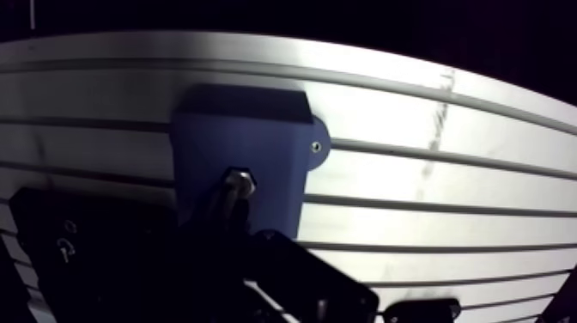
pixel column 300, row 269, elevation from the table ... 15 cm
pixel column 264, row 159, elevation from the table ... 7 cm
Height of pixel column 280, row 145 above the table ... 7 cm
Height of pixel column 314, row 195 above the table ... 0 cm
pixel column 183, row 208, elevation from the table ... 7 cm
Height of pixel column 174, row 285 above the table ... 16 cm
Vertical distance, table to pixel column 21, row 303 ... 2 cm
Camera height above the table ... 23 cm
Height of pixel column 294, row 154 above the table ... 7 cm
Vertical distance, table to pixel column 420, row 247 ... 0 cm
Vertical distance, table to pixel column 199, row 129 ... 7 cm
